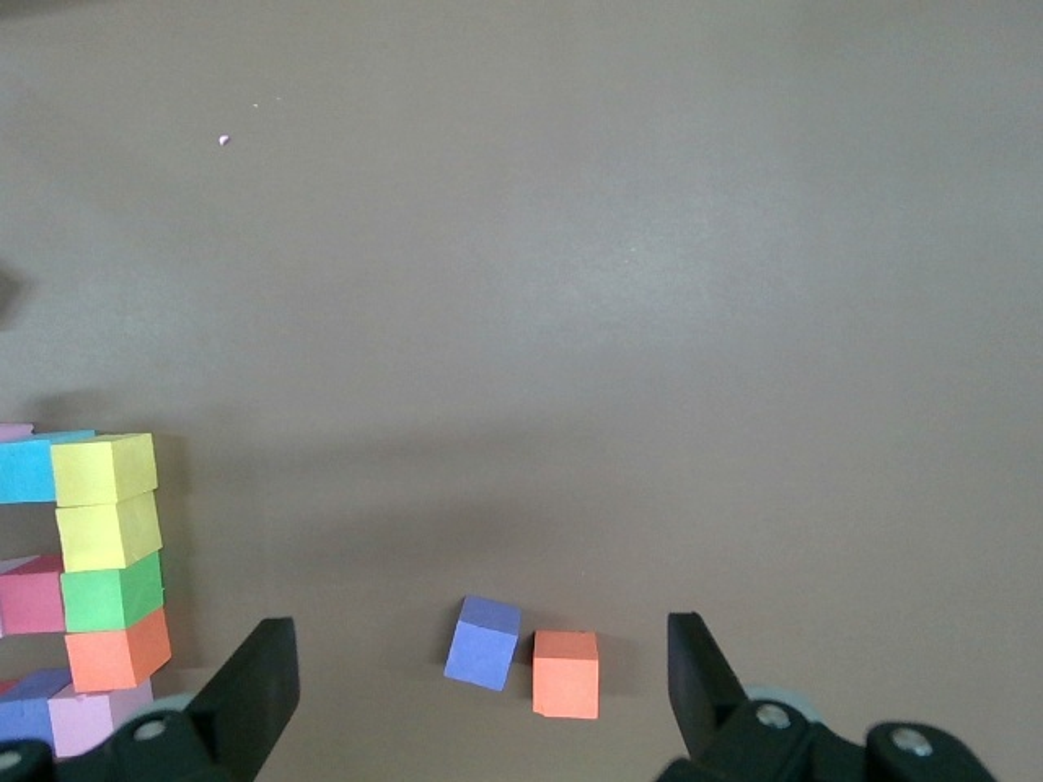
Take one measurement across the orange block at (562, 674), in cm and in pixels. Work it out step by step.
True span ~ 6.2 cm
Opposite edges: (533, 674), (598, 674)
Span in the image = 598 - 533 = 65 px
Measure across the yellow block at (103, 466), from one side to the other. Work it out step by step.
True span ~ 6.1 cm
Opposite edges: (100, 438), (108, 502)
Span in the image = sqrt((108 - 100)**2 + (502 - 438)**2) = 64 px
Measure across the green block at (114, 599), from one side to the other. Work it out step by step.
True span ~ 5.8 cm
Opposite edges: (108, 569), (121, 628)
Span in the image = sqrt((121 - 108)**2 + (628 - 569)**2) = 60 px
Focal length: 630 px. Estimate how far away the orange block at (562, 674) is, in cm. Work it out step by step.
Distance = focal length * true span / span in the image = 630 * 6.2 / 65 = 60.1 cm
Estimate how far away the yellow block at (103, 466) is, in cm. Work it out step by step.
Distance = focal length * true span / span in the image = 630 * 6.1 / 64 = 60.0 cm
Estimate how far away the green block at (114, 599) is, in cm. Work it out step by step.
Distance = focal length * true span / span in the image = 630 * 5.8 / 60 = 60.9 cm
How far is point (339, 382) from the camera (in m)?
0.63
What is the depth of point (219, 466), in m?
0.65
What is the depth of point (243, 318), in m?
0.63
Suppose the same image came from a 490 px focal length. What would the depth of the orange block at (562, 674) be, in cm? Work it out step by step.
Distance = focal length * true span / span in the image = 490 * 6.2 / 65 = 46.7 cm
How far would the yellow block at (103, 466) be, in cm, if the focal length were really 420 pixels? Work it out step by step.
Distance = focal length * true span / span in the image = 420 * 6.1 / 64 = 40.0 cm
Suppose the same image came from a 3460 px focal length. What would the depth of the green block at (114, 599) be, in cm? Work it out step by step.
Distance = focal length * true span / span in the image = 3460 * 5.8 / 60 = 334.5 cm
